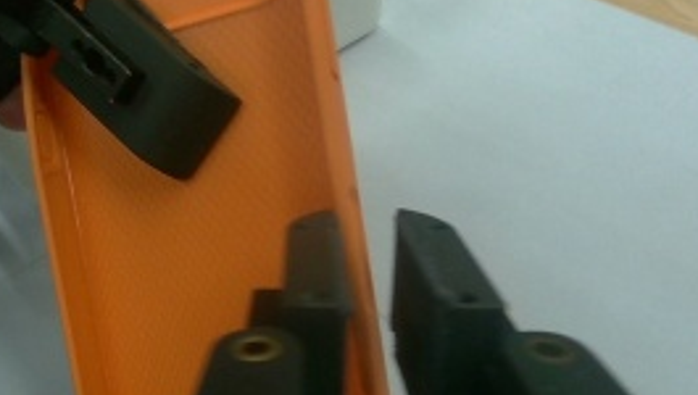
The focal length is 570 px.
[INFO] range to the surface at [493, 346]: 0.072m.
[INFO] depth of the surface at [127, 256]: 0.142m.
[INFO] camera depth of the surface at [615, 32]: 0.409m.
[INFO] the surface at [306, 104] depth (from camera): 0.128m.
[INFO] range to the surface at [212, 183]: 0.135m.
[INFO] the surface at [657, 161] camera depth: 0.327m.
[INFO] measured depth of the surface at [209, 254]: 0.137m.
